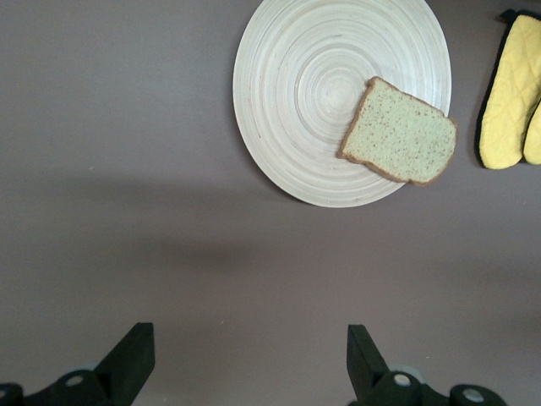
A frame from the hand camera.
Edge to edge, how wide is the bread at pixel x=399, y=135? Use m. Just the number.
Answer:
0.142
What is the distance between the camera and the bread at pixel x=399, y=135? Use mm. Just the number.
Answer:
444
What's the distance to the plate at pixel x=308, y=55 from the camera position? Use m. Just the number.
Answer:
0.426
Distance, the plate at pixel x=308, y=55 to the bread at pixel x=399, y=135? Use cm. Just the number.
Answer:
16.2
